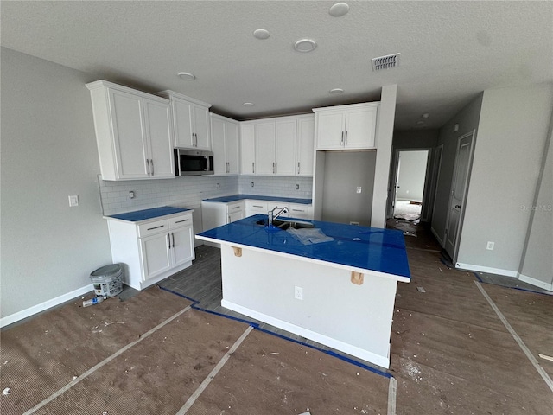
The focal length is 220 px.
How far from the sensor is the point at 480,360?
182 centimetres

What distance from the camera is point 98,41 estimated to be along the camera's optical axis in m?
1.95

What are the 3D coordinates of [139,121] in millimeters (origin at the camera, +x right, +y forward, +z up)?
(-1758, 2846, 1104)

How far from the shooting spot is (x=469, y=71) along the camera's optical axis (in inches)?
96.0

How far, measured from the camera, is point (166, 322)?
225 centimetres

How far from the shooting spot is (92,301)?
2.56m

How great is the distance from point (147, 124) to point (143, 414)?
298cm

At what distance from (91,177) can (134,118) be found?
2.92 feet

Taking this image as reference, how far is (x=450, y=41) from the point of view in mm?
1883

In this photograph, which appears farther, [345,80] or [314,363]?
[345,80]

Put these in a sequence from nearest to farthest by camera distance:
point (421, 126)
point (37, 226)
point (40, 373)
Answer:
point (40, 373) < point (37, 226) < point (421, 126)

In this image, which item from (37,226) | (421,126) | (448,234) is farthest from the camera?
(421,126)

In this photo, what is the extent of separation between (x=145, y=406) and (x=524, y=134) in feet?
16.3

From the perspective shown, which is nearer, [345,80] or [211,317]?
[211,317]

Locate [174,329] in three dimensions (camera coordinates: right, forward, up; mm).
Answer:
(-995, 2154, -1188)

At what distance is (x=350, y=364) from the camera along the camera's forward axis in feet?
5.84

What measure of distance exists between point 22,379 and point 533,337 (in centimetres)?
431

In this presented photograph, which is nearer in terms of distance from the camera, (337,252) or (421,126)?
(337,252)

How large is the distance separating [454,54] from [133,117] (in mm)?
3548

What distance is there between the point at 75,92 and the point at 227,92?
1762 millimetres

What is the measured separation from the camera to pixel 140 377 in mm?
1667

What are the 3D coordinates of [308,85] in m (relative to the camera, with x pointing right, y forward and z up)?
(0.42, 2.92, 1.61)

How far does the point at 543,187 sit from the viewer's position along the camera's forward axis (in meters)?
2.87
